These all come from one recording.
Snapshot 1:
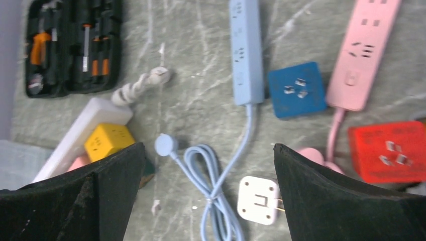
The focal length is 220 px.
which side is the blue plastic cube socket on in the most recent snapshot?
right
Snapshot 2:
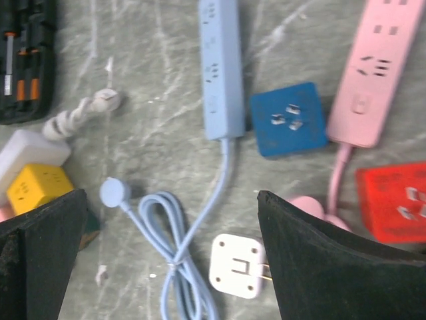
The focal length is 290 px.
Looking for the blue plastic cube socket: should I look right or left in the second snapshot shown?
right
